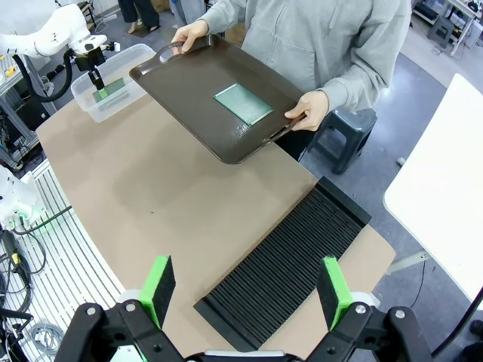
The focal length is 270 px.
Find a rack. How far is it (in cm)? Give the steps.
Position in the image: (287, 264)
Opposite edges: (261, 241), (311, 292)
Span in pixels = √((311 − 261)² + (292 − 241)²) = 71 px
Real span ≈ 18.0 cm
Depth = focal length × real span ÷ span in pixels = 270 × 18.0 ÷ 71 = 68.5 cm
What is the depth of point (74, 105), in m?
0.88
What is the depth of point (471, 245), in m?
0.67
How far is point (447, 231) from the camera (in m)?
0.69
